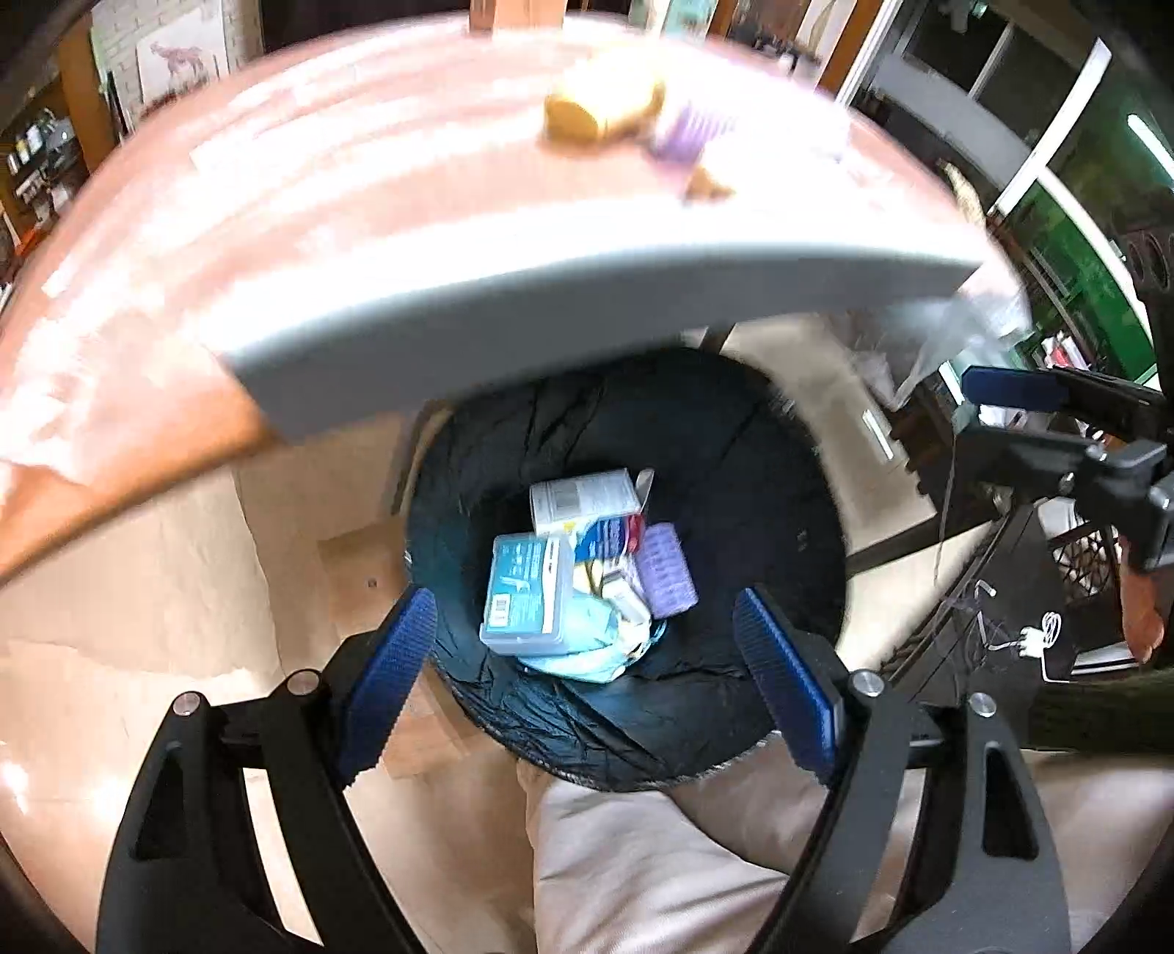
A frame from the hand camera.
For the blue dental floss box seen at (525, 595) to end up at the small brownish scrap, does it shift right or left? right
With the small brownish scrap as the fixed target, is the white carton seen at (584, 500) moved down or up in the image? up
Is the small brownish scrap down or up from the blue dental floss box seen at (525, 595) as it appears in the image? up
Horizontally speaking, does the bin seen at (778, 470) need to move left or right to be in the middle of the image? left
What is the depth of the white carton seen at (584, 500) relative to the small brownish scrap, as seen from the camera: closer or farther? farther
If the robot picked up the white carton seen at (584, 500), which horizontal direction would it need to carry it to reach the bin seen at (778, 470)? right
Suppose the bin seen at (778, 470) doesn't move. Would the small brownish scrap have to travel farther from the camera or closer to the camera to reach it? farther
